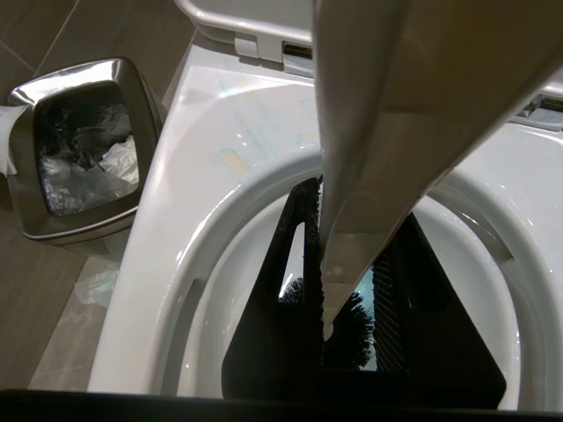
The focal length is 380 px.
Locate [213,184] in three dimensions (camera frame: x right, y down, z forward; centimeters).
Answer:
(-5.3, -2.1, 30.1)

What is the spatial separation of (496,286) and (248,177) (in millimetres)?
226

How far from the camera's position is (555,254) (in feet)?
0.858

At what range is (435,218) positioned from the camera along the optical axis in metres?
0.328

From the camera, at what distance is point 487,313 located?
0.314 m

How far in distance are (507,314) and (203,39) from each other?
1.153 ft

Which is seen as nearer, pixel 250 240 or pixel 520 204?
pixel 520 204

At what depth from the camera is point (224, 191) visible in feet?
0.980

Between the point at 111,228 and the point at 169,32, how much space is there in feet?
1.649

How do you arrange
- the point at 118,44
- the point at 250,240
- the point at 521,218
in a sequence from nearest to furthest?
the point at 521,218 < the point at 250,240 < the point at 118,44

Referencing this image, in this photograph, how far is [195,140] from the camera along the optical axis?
31.2 centimetres

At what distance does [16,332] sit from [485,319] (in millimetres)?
675

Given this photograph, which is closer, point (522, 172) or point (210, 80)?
point (522, 172)

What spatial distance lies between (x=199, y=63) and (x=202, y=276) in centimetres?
18.3

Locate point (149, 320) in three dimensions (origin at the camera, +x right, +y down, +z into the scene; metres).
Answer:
(-0.094, 0.079, 0.276)

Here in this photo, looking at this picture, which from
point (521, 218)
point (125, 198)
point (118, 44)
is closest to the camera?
point (521, 218)

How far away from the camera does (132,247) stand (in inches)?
11.47

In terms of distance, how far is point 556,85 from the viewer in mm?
253

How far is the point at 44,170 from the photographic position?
47.4cm

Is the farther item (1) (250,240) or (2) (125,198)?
(2) (125,198)

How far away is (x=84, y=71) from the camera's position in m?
0.488

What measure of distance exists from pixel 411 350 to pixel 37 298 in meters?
0.719

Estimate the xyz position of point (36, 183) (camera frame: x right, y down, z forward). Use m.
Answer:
(-0.284, -0.032, 0.454)
